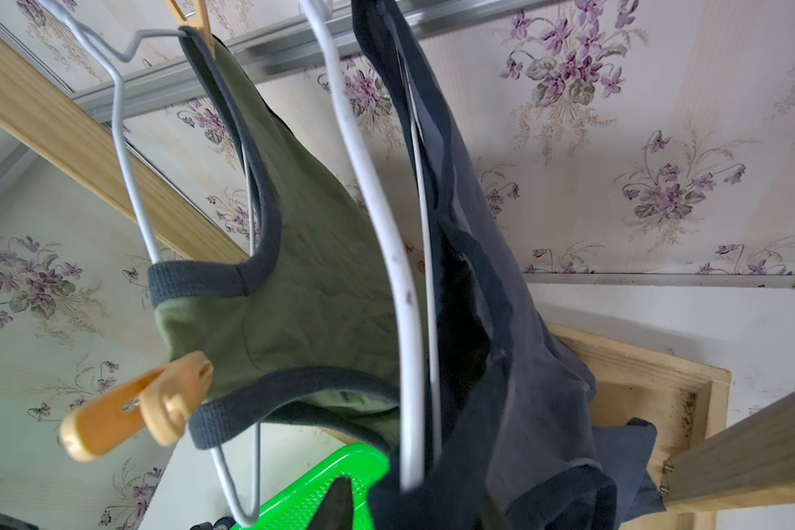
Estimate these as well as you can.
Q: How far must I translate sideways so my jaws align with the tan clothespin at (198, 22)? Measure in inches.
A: From here, 6.7 inches to the left.
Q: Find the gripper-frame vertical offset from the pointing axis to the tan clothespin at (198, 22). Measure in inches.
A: Go 5.6 inches up.
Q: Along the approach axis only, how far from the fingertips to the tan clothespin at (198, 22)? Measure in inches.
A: Looks like 11.2 inches.
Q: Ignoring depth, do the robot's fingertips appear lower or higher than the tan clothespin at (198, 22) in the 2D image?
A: The robot's fingertips are lower in the 2D image.
